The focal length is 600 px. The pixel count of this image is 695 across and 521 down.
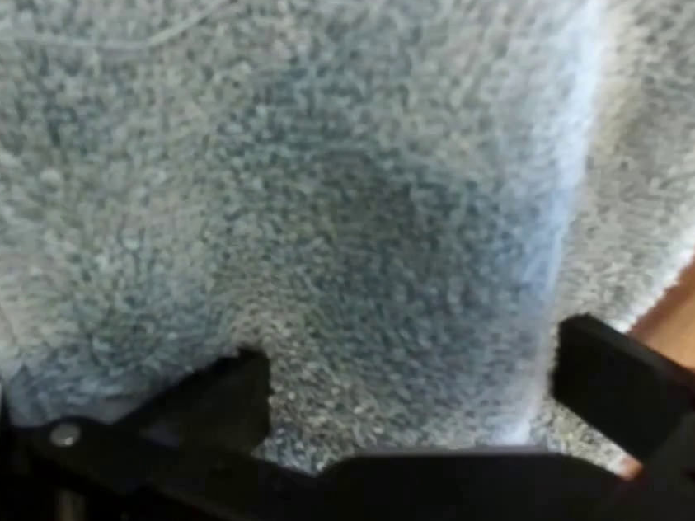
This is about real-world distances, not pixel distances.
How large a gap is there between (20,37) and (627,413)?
13.4 centimetres

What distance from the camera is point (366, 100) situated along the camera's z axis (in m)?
0.11

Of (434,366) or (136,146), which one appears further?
(434,366)

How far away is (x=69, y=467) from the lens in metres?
0.09

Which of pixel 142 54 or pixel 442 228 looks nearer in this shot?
pixel 142 54

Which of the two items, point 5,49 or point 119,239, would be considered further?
point 119,239

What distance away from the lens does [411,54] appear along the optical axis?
11.0 centimetres

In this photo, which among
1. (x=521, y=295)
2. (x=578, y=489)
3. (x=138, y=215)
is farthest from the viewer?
(x=521, y=295)

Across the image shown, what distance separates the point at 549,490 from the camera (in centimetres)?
8.8

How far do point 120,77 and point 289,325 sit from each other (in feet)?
0.21

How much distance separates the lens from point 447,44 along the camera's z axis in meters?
0.11

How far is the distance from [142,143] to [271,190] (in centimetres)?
2.7

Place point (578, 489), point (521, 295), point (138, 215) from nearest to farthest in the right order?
point (578, 489) → point (138, 215) → point (521, 295)

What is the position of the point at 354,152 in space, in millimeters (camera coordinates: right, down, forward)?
(1, -21, 119)

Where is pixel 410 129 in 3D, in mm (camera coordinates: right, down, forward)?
(12, -25, 117)

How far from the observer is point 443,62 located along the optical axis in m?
0.11

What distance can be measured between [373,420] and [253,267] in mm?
52

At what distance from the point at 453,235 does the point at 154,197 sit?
0.06m

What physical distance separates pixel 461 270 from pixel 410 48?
1.92 inches

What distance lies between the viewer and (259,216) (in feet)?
0.41

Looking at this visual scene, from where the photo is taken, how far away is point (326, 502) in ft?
0.26

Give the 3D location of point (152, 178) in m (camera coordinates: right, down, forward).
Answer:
(-0.037, -0.015, 0.111)

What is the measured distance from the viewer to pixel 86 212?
0.11 meters
